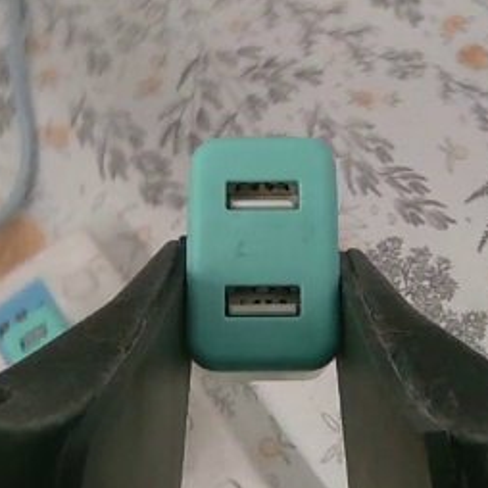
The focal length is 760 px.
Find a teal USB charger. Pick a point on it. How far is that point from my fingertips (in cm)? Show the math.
Where the fingertips would meet: at (265, 263), depth ≈ 14.9 cm
Teal USB charger: at (264, 196), depth ≈ 13.2 cm
Forward = object depth − fingertip depth = 13.2 − 14.9 = -1.7 cm
Right of the fingertips ≈ 0.0 cm
Down from the fingertips ≈ -1.4 cm
Total distance = √(forward² + right² + down²) = √((-1.7)² + 0.0² + (-1.4)²) = 2.2 cm
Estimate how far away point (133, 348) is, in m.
0.093
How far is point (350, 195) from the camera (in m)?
0.411
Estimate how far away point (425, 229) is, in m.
0.395
